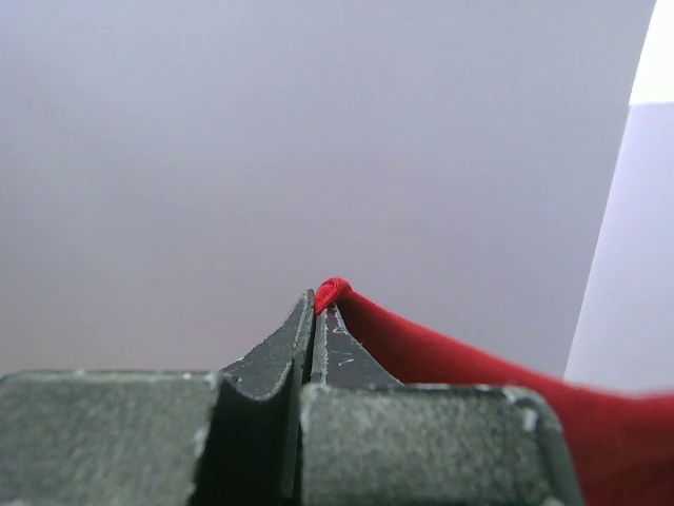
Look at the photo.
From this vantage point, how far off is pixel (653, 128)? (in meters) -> 0.822 meters.
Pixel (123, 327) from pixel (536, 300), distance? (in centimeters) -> 81.3 centimeters.
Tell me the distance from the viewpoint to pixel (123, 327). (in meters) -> 0.606 meters.
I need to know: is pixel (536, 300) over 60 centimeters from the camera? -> Yes.
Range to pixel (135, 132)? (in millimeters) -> 558 millimeters.
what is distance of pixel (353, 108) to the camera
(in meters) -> 0.662 meters.
